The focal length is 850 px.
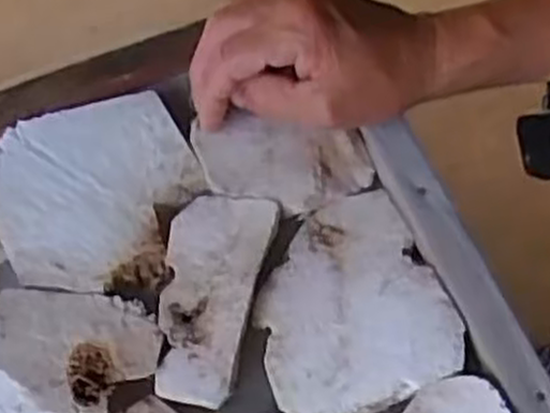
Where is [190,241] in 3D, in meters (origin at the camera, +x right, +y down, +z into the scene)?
(-0.043, 0.018, 0.427)

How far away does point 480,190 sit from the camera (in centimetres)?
116.9

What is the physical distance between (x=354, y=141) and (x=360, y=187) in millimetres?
24

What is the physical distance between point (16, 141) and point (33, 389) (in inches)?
5.44

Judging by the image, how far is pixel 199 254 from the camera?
423mm

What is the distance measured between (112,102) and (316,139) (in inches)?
4.42

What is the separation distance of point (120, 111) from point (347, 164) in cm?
12.4

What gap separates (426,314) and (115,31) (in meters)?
1.270

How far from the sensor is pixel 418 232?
0.426 meters

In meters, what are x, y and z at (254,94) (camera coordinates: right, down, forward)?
(-0.011, -0.056, 0.434)

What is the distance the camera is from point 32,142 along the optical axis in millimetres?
447

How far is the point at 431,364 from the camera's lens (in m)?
0.394

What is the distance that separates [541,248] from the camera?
117.8cm

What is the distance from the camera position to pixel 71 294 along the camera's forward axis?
1.369ft

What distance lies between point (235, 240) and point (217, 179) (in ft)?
0.122

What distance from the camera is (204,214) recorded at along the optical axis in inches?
17.08

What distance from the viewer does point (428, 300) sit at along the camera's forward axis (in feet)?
1.339

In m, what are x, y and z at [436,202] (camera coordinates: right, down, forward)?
(0.078, -0.002, 0.430)
